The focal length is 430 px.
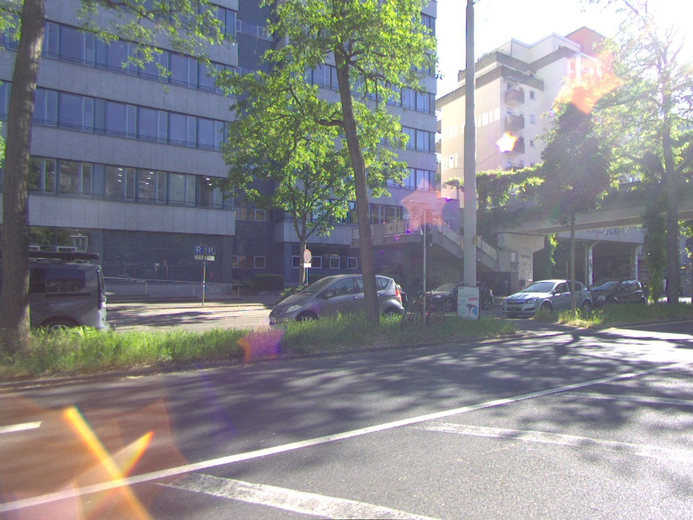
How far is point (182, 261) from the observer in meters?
28.3

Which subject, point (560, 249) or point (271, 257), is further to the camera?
point (560, 249)

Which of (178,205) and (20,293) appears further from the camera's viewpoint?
(178,205)

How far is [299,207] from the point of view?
21.9m

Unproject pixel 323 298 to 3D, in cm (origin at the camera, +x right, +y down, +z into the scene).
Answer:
(-59, 98, 1130)

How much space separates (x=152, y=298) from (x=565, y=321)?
2021 cm

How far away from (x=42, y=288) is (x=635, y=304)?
1868 cm

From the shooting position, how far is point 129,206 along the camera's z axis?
87.5 ft

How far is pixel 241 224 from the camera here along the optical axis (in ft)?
117

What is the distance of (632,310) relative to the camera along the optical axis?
592 inches

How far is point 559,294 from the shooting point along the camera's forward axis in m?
16.3

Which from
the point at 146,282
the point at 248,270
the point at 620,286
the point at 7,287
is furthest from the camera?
the point at 248,270

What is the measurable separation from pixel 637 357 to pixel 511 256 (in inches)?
820

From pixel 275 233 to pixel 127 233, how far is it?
39.6 feet

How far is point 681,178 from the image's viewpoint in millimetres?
19433

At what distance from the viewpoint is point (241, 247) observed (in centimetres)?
3556

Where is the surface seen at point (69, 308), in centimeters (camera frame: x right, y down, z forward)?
(-544, 92, 865)

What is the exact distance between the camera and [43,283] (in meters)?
8.54

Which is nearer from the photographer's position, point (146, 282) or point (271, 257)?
point (146, 282)

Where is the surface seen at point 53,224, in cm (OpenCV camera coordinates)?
(-1667, -195, 2511)

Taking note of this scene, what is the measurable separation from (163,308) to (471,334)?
14.7 m

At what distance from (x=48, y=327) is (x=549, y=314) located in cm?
1425

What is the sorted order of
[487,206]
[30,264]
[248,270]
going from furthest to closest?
[248,270] > [487,206] > [30,264]
